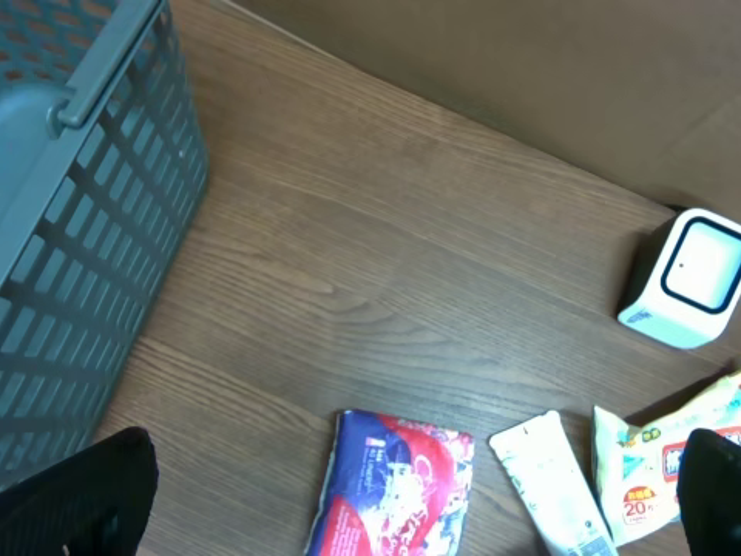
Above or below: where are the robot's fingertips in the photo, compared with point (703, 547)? above
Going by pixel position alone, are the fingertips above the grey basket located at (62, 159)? no
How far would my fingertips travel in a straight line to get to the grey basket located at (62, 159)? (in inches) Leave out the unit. 9.9
